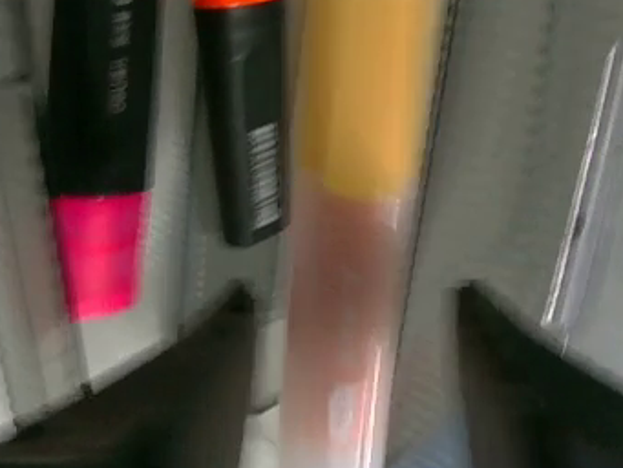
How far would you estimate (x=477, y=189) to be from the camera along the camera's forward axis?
18.5cm

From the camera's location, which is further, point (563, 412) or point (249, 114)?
point (249, 114)

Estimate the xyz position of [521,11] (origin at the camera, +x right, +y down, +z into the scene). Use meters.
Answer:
(0.051, -0.053, 0.166)

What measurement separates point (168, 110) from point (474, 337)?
0.172 metres

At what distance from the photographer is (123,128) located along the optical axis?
0.172 metres

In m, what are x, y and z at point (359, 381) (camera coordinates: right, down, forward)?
(0.010, 0.030, 0.148)

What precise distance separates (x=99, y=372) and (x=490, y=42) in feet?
0.636

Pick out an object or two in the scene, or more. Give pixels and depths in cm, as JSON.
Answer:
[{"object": "pink-capped highlighter", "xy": [97, 86], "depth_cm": 16.5}, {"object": "yellow-capped tube", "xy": [349, 233], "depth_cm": 13.6}, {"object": "orange-capped highlighter", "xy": [240, 50], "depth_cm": 18.5}]

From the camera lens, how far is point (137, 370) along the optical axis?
0.328 ft

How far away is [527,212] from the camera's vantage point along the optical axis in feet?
0.580

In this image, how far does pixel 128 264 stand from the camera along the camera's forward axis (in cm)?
19.1

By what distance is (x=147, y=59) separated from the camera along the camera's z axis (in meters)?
0.171

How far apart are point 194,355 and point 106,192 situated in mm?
82

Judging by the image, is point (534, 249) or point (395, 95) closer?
point (395, 95)

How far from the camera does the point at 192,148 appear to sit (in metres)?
0.275

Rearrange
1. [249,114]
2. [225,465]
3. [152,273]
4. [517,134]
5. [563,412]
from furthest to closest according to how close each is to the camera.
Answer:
[152,273] → [249,114] → [517,134] → [225,465] → [563,412]

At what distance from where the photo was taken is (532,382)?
3.54 inches

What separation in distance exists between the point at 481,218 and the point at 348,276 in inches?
2.44
